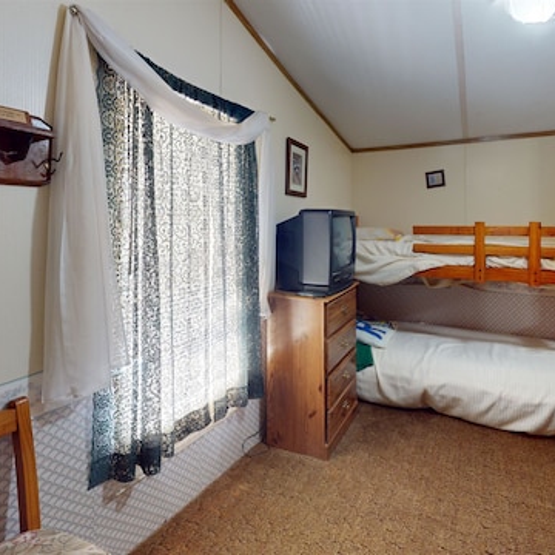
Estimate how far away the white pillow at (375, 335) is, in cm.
291.4
